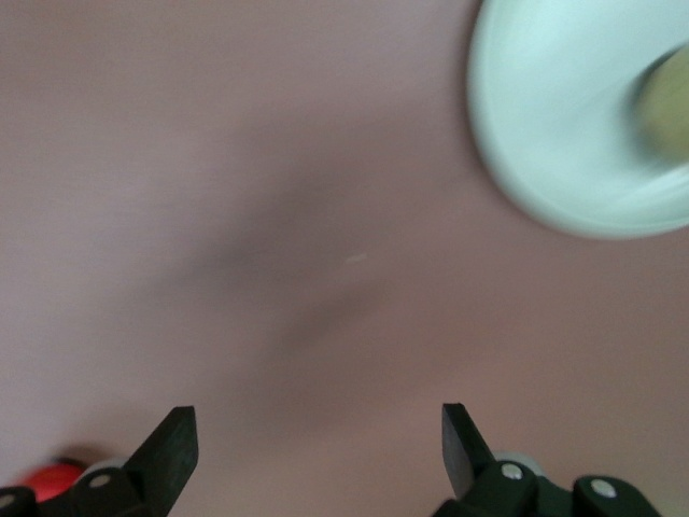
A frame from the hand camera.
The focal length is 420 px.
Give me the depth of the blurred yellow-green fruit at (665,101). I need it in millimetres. 257 millimetres
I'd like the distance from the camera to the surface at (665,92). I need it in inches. 10.2 inches
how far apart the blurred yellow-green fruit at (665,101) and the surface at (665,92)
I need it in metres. 0.006 metres
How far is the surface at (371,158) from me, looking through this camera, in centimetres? 30.9 centimetres
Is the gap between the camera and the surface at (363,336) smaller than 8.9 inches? no
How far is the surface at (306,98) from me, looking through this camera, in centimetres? 29.6 centimetres
